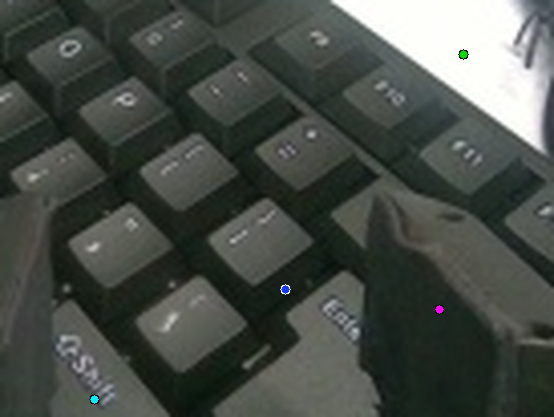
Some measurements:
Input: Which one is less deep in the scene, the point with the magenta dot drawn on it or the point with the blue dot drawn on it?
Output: the point with the magenta dot drawn on it
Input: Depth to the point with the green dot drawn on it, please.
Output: 21.5 centimeters
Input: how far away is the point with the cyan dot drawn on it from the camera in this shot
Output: 13.0 centimeters
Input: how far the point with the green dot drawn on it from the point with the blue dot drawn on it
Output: 9.5 centimeters
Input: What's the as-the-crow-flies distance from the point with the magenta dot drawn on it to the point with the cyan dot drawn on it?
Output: 6.4 centimeters
